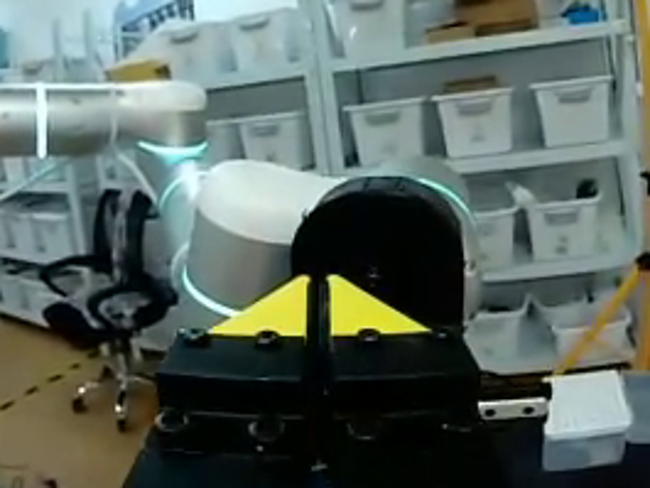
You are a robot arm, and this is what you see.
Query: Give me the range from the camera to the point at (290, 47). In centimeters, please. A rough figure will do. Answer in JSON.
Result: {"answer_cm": 193}
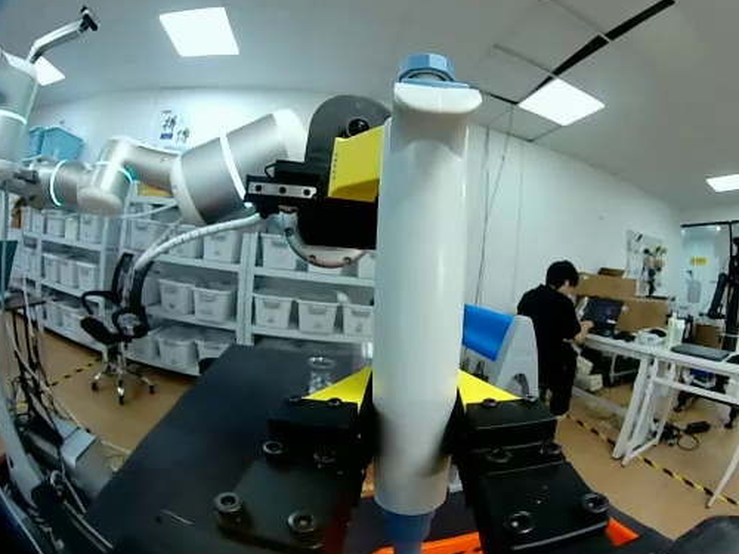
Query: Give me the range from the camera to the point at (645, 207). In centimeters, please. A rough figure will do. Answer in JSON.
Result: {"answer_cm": 325}
